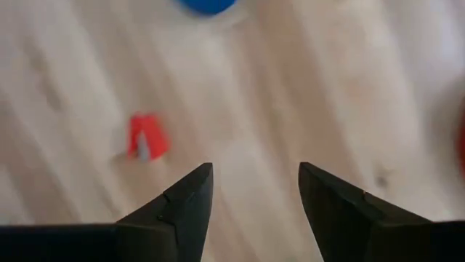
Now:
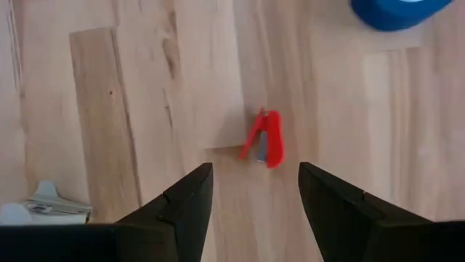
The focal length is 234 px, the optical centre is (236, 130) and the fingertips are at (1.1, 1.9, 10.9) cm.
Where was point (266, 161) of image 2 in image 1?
[153, 154]
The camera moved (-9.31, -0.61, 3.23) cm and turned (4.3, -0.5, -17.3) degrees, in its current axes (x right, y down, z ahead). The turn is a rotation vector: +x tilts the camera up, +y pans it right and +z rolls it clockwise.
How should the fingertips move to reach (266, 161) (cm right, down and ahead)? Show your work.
In image 1: (153, 154)
Lens distortion: small
Corrected for the turn = (153, 154) rotated by (-4.3, 0.5, 17.3) degrees = (149, 146)
Disparity in x = 149 − 266 = -117 px
Pixels from centre = 149 − 236 = -87 px
Depth = (focal length × move right − pixels from centre × move ahead) ÷ disparity = (234 × (-9.31) − (-87) × 3.23) ÷ (-117) = (-2178.54 − (-281.01)) ÷ (-117) = -1897.53 ÷ (-117) = 16.2 cm
Right of the camera = (x − centre x) × depth ÷ focal length = (266 − 236) × 16.2 ÷ 234 = 2.1 cm
Down from the camera = (y − centre y) × depth ÷ focal length = (161 − 130) × 16.2 ÷ 234 = 2.1 cm
Offset = (right, down, depth) − fingertips = (2.1, 2.1, 16.2) − (1.1, 1.9, 10.9) = (1.0, 0.2, 5.3) cm
Between the fingers? no
